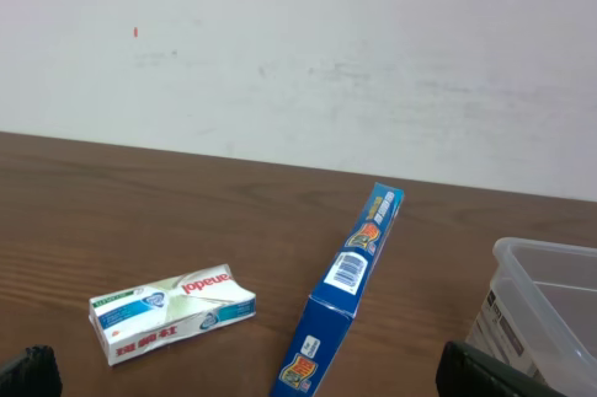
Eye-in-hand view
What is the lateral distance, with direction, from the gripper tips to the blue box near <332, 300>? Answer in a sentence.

The left/right displacement of the blue box near <332, 300> relative to the tool tip is 5.0 centimeters right.

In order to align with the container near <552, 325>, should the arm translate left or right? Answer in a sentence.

Compared with the jaws, the container near <552, 325> is off to the right.

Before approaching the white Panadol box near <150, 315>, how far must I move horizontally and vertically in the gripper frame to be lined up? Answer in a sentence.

The alignment correction needed for the white Panadol box near <150, 315> in the tool frame is 6.3 centimeters left and 11.3 centimeters down.

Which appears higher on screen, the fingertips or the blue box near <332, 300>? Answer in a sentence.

In the picture, the blue box near <332, 300> appears higher than the fingertips.

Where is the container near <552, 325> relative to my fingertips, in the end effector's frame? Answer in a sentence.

The fingertips will meet the container near <552, 325> after a gripper-frame move of 17.3 centimeters right, 7.5 centimeters down and 10.1 centimeters forward.

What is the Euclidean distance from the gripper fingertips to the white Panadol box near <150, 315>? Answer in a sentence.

The straight-line distance between the gripper tips and the white Panadol box near <150, 315> is 20.3 centimeters.

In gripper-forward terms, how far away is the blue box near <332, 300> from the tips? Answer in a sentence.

Along where the gripper points, the separation between its tips and the blue box near <332, 300> is 10.1 centimeters.

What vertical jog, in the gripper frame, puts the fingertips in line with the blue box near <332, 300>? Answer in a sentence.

The gripper's vertical error to the blue box near <332, 300>, expressed in its own frame, is 5.8 centimeters down.

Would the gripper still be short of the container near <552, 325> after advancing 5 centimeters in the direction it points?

yes

